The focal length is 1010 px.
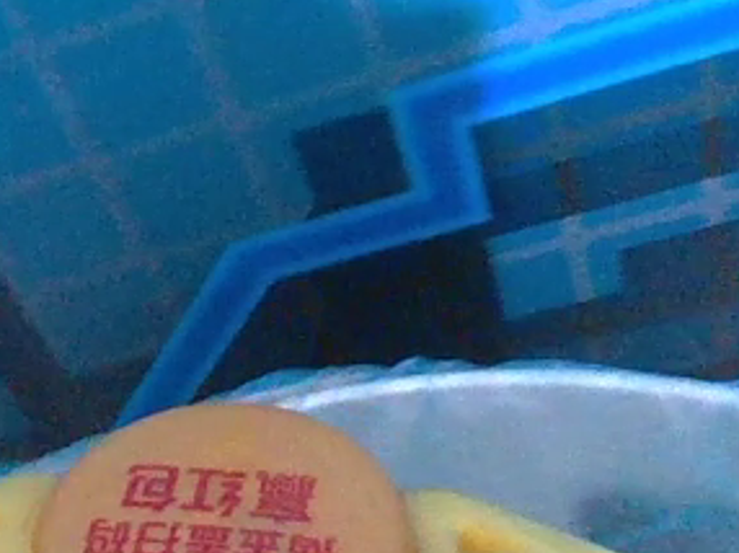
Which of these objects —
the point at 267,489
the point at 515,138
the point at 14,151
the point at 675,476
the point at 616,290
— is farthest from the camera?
the point at 616,290

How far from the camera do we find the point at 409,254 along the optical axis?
281 mm

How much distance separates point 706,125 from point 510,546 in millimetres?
206

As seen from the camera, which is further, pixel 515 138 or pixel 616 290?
pixel 616 290

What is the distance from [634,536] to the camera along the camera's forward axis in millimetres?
193

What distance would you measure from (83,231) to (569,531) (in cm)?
14.1

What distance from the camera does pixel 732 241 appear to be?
29.5 centimetres

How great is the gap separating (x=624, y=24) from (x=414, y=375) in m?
0.11

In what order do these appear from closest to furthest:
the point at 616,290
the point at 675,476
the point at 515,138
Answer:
the point at 675,476, the point at 515,138, the point at 616,290

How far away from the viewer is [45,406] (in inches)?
12.00

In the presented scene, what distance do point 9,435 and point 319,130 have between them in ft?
0.48

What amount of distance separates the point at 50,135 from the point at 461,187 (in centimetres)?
10.6

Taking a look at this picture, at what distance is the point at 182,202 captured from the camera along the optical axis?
25.8 centimetres

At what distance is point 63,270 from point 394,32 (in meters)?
0.11

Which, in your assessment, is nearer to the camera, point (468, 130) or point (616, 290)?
point (468, 130)

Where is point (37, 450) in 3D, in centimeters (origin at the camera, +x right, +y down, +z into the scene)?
(-10.7, 5.6, 31.8)

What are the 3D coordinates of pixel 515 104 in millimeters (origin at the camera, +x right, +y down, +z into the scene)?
(35, -43, 253)

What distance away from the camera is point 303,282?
0.930 feet

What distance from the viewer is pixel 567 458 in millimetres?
180

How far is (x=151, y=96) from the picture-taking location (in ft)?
0.77

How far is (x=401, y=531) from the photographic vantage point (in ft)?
0.27

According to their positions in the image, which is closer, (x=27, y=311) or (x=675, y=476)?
(x=675, y=476)

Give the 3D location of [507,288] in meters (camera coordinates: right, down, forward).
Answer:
(0.038, 0.003, 0.296)
